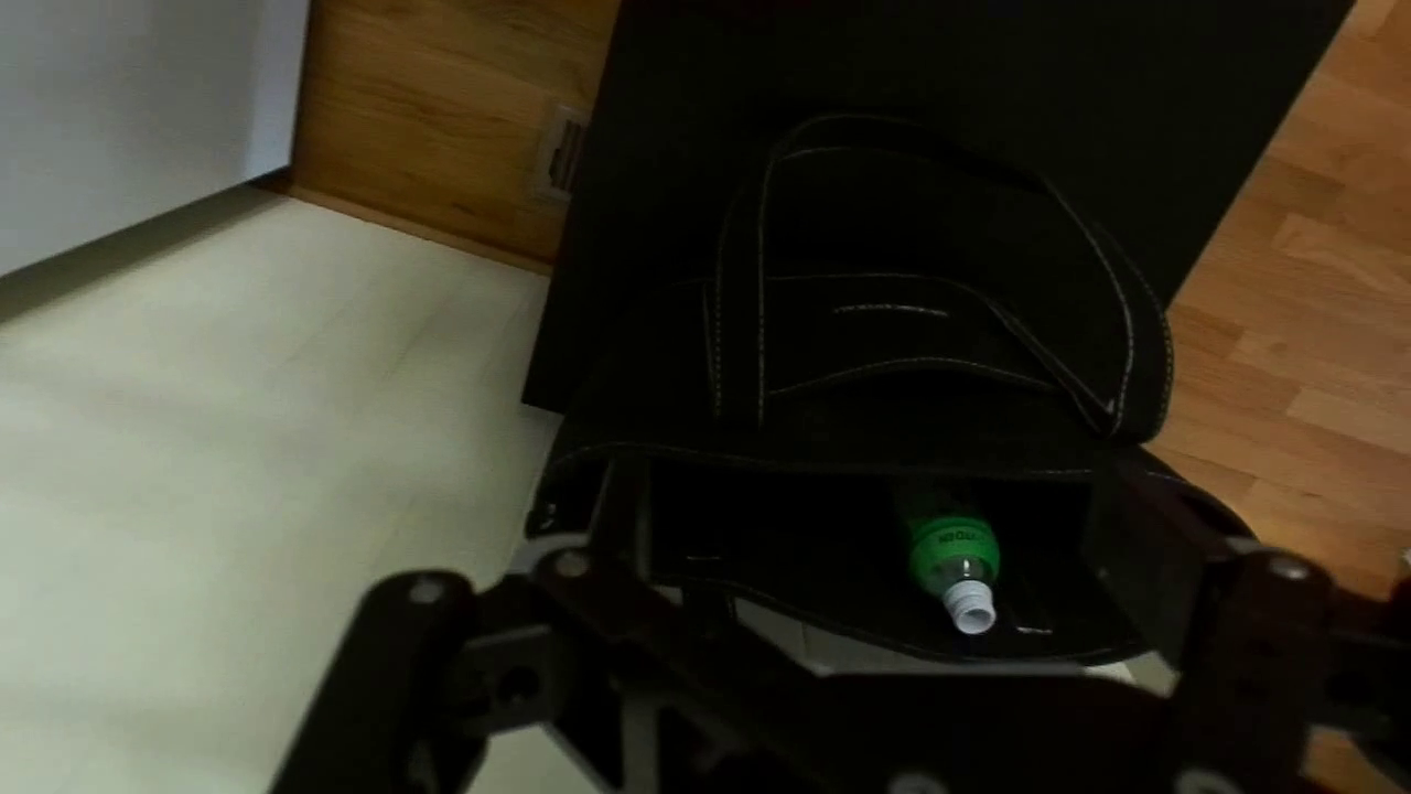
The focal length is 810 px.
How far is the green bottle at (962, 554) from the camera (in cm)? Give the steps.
True size: about 6.4 cm
Opposite edges: (909, 566), (999, 547)
Size in the image = sqrt((999 - 909)^2 + (566 - 547)^2) = 92 px
Depth = focal length * true size / size in the image = 810 * 6.4 / 92 = 56.3 cm
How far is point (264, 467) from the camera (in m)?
0.66
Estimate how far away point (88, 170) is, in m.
0.73
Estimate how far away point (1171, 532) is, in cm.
13.0
